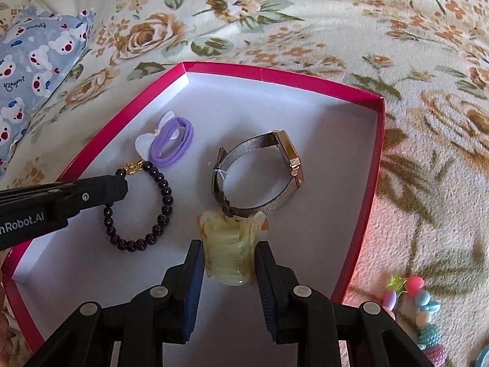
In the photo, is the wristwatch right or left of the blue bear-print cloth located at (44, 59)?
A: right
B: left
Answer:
A
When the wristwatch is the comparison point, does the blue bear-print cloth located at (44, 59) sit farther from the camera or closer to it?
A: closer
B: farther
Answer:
B
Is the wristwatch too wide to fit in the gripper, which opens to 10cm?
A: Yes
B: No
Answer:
B
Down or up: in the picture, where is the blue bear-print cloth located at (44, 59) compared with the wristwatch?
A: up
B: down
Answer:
A
